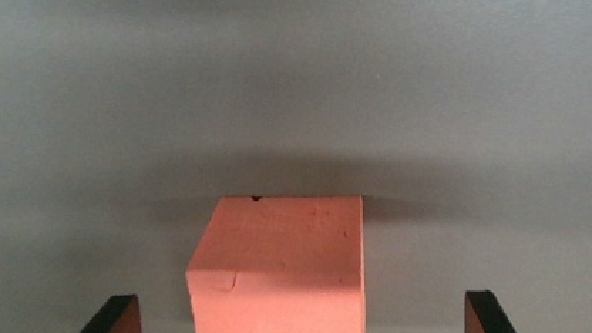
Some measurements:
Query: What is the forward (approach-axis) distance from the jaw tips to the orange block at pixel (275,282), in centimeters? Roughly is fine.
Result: Approx. 2 centimeters
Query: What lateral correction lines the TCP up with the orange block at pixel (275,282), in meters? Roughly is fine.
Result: 0.01 meters to the left
